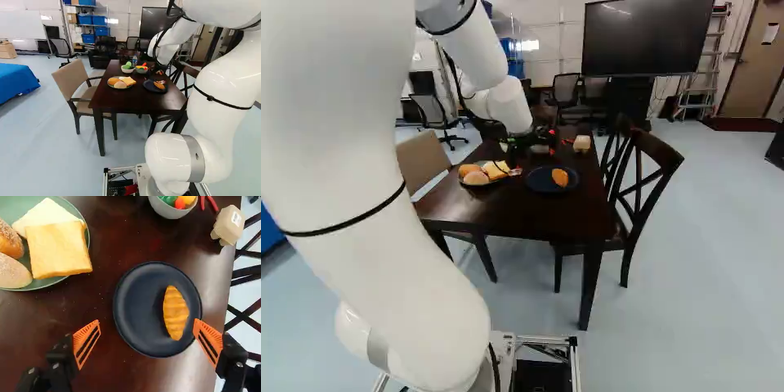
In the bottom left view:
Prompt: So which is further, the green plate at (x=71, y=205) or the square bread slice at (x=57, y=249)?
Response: Comparing how far the green plate at (x=71, y=205) and the square bread slice at (x=57, y=249) are from the camera, the farther is the green plate.

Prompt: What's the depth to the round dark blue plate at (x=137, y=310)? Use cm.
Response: The camera sees the round dark blue plate at (x=137, y=310) at a depth of 30.9 centimetres.

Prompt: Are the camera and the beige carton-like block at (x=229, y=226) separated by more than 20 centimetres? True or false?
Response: True

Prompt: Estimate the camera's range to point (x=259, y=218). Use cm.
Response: Point (x=259, y=218) lies at roughly 53.4 centimetres from the camera.

